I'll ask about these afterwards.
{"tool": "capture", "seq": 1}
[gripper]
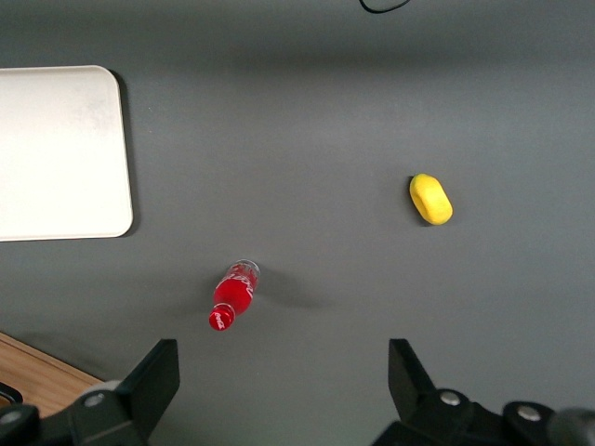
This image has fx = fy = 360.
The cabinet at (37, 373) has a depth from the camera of 0.581 m.
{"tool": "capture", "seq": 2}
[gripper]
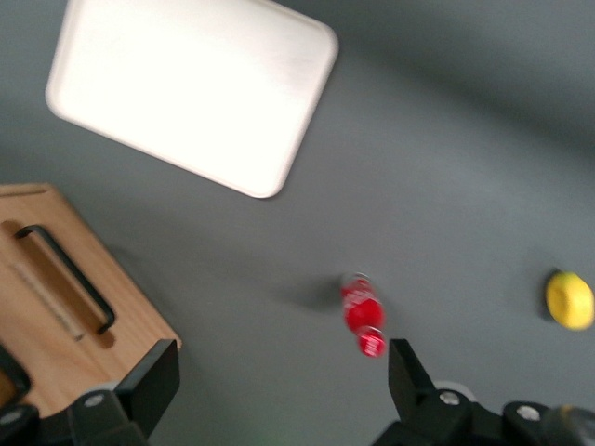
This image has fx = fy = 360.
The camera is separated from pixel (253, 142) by 0.548 m.
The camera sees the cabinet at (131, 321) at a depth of 0.537 m.
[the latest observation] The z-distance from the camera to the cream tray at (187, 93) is 0.539 m.
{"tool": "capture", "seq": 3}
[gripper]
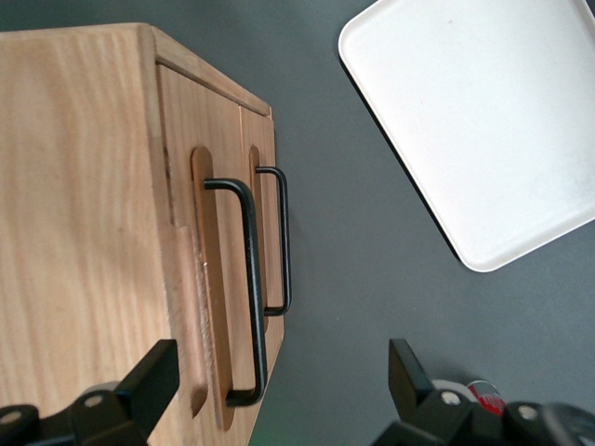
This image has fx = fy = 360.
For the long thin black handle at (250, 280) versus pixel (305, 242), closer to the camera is the long thin black handle at (250, 280).
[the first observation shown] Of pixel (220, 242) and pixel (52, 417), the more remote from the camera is pixel (220, 242).
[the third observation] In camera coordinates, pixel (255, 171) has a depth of 0.375 m.
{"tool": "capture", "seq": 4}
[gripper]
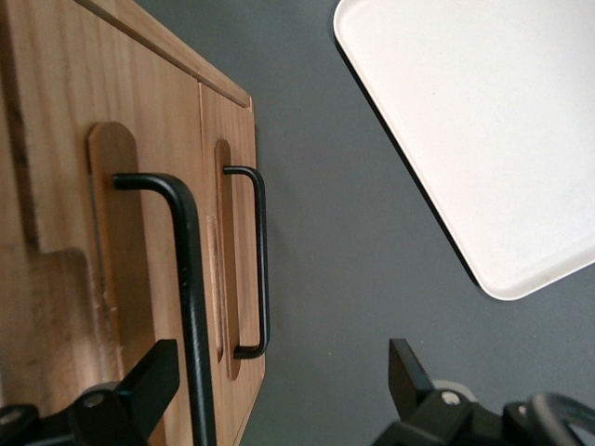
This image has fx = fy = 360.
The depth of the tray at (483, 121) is 0.383 m.
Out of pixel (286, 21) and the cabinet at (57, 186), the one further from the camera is pixel (286, 21).
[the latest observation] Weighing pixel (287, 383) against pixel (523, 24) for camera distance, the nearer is pixel (523, 24).
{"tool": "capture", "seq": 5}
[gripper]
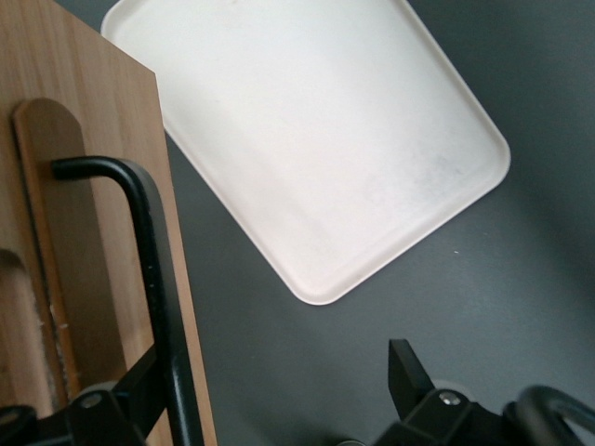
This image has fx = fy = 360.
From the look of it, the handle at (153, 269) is 0.120 m from the camera.
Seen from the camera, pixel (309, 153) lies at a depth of 0.379 m.
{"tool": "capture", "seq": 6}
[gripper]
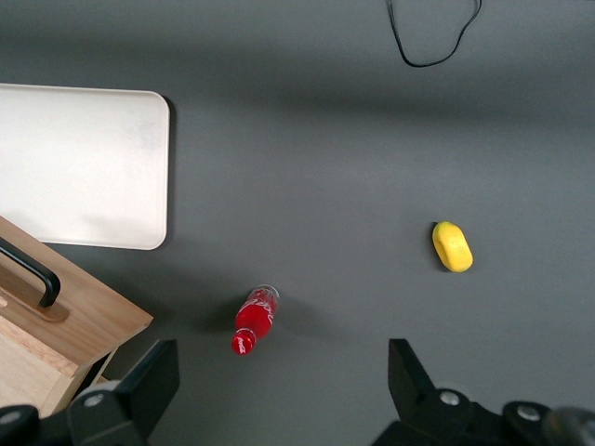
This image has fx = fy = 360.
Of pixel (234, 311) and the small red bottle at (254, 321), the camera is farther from pixel (234, 311).
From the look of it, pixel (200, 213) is 0.620 m from the camera.
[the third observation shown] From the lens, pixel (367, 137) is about 0.484 m away.
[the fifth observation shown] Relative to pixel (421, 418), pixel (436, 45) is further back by 0.267 m.
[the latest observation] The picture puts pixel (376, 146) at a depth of 0.597 m.
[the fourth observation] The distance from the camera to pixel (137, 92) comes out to 0.172 m.
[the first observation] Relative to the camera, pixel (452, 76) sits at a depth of 0.563 m.
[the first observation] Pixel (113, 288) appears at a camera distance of 0.610 m.
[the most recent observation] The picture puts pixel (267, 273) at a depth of 0.626 m.
